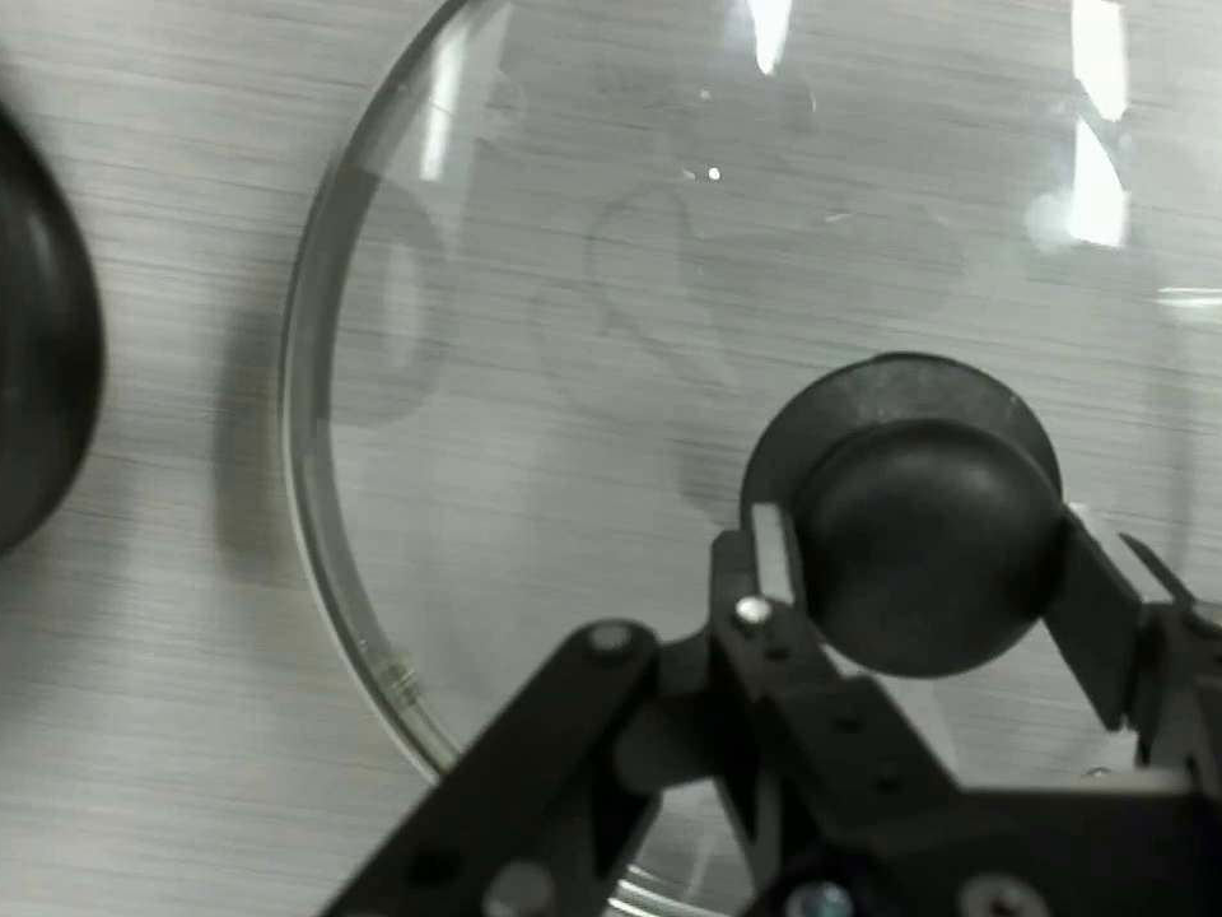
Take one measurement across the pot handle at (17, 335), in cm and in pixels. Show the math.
Real span: about 6.3 cm
Edge pixels: (17, 125), (17, 544)
Span in the image = 544 - 125 = 419 px
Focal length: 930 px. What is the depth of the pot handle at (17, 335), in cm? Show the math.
Depth = focal length * real span / span in the image = 930 * 6.3 / 419 = 14.0 cm
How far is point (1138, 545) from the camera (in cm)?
15.3
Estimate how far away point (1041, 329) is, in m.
0.244
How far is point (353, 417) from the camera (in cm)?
24.7
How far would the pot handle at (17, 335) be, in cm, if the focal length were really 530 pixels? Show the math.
Depth = focal length * real span / span in the image = 530 * 6.3 / 419 = 8.0 cm
